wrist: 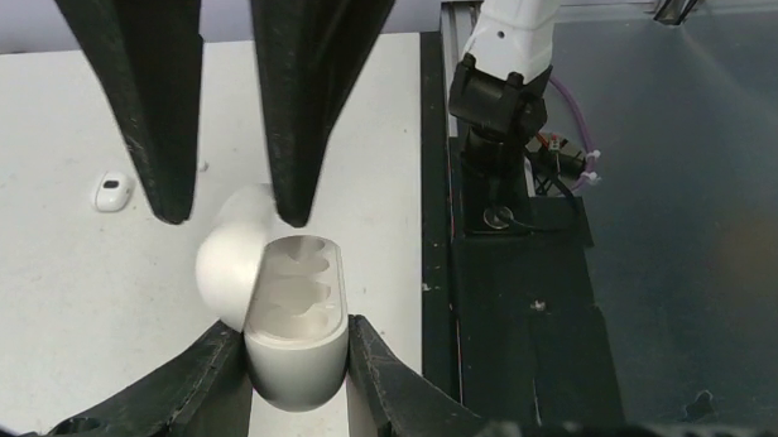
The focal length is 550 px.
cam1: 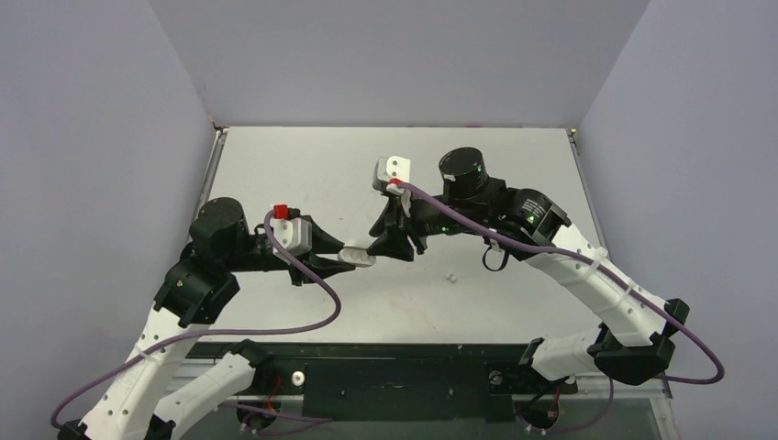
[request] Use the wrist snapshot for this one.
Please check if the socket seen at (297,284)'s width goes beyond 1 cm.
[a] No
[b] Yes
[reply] b
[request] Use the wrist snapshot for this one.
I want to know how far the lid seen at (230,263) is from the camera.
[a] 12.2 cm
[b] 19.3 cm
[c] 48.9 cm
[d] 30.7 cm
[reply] a
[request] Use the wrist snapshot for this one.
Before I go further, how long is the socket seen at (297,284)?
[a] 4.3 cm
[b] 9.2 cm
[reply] a
